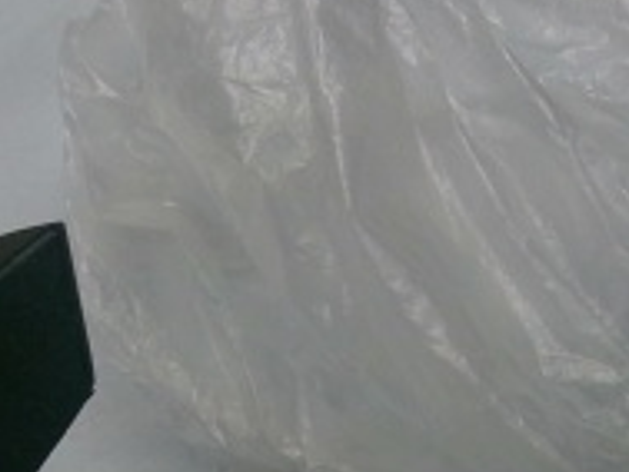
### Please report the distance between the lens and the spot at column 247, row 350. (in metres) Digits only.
0.148

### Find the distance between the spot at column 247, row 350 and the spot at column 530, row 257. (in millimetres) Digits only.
64

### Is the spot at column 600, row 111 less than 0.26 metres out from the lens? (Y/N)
Y

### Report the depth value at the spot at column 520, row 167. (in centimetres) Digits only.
16.9

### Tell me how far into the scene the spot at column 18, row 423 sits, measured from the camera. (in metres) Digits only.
0.080

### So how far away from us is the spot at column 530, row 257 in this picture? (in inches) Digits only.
6.1

